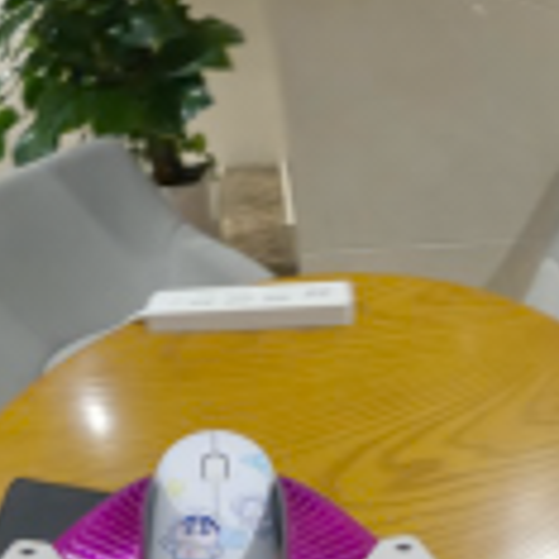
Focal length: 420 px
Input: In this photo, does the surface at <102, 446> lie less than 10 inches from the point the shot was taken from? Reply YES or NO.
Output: NO
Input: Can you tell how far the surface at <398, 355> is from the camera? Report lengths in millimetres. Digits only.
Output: 419
